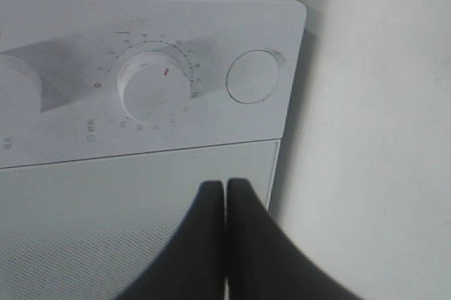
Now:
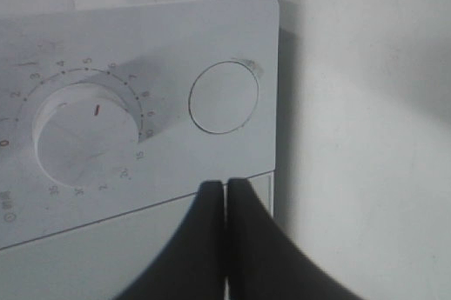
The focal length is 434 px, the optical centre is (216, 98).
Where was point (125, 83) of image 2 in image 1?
[185, 56]
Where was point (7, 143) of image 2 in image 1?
[99, 85]
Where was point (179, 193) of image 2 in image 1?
[207, 142]
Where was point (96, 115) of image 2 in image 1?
[165, 75]
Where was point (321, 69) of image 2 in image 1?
[330, 65]
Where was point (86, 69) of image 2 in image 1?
[161, 41]
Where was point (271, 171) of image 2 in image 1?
[278, 138]
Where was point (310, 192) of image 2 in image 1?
[307, 158]
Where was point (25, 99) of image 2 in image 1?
[117, 57]
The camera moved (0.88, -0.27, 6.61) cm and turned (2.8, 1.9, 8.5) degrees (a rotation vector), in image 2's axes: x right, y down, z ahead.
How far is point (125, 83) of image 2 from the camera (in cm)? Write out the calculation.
Same point in image 1: (185, 56)
Lens distortion: small
With the camera's turn undone = (185, 56) rotated by (-2.8, -1.9, -8.5) degrees = (166, 83)
Shift in x = 166 - 125 = 41 px
Pixels from centre = 166 - 216 = -50 px
Depth = (focal length × move right - pixels from centre × move ahead) / shift = (434 × 0.88 - (-50) × 6.61) / 41 = (381.92 - (-330.5)) / 41 = 712.42 / 41 = 17.4 cm
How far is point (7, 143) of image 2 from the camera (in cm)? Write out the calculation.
Same point in image 1: (99, 85)
Lens distortion: small
With the camera's turn undone = (99, 85) rotated by (-2.8, -1.9, -8.5) degrees = (84, 125)
Shift in x = 84 - 7 = 77 px
Pixels from centre = 84 - 216 = -132 px
Depth = (focal length × move right - pixels from centre × move ahead) / shift = (434 × 0.88 - (-132) × 6.61) / 77 = (381.92 - (-872.52)) / 77 = 1254.44 / 77 = 16.3 cm
